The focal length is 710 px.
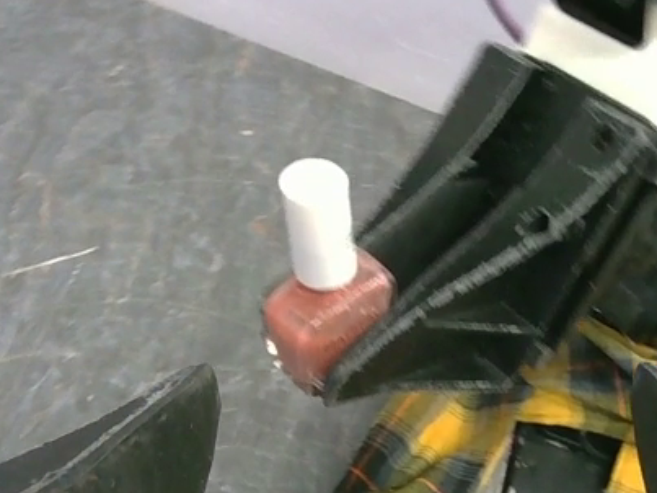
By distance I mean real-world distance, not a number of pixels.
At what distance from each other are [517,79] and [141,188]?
0.49 metres

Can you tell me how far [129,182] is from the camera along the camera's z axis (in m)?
0.66

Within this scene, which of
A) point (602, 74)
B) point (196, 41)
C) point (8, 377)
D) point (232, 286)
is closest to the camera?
point (602, 74)

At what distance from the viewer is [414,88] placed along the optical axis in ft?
2.77

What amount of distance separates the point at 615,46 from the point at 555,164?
0.05m

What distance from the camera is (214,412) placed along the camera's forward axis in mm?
151

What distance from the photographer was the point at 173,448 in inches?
4.93

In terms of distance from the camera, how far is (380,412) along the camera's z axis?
1.612 feet

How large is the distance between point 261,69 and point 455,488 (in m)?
0.52

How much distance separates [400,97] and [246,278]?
364mm

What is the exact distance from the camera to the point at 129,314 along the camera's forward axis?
0.57m

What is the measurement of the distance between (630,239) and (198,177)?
0.51 m

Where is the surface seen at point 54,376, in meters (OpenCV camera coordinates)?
(-0.190, 0.092, 0.524)

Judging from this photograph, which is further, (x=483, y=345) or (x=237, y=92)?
(x=237, y=92)

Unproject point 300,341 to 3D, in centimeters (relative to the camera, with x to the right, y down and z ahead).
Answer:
(-0.7, 2.6, 19.0)

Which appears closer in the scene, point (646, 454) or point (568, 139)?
point (646, 454)

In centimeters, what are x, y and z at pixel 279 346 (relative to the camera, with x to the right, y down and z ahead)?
(-1.3, 2.8, 19.7)

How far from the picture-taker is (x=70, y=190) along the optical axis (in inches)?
25.36

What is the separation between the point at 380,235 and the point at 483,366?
58 millimetres

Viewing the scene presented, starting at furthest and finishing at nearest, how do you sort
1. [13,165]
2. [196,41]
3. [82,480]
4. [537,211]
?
[196,41] > [13,165] > [537,211] > [82,480]

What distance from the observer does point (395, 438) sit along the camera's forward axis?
0.47m

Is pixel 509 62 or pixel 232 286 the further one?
pixel 232 286

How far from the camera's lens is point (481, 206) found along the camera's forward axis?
246 mm
